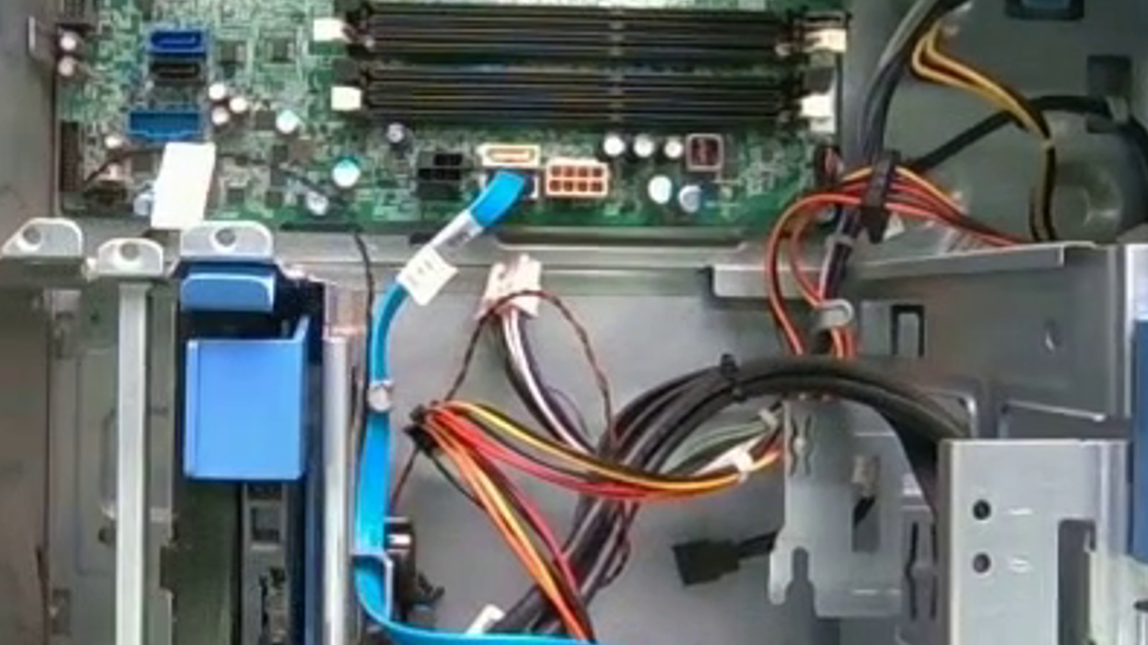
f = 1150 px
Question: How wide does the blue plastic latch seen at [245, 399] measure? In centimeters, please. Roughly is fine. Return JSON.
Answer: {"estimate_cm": 2}

